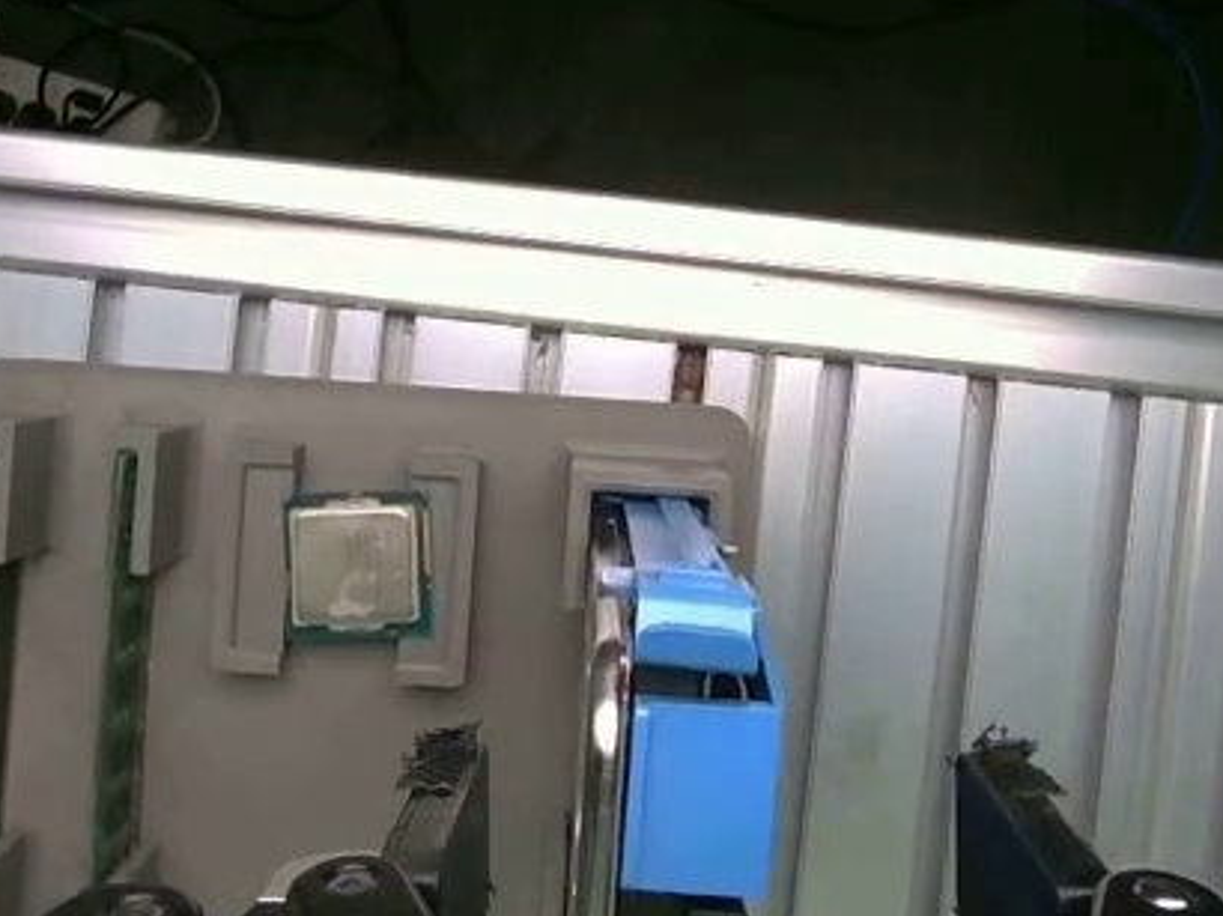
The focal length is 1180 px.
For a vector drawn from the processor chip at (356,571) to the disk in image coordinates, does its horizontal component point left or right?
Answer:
right
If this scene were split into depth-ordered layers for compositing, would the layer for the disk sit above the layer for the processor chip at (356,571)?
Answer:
yes
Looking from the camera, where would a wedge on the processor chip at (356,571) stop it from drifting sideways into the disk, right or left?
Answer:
right
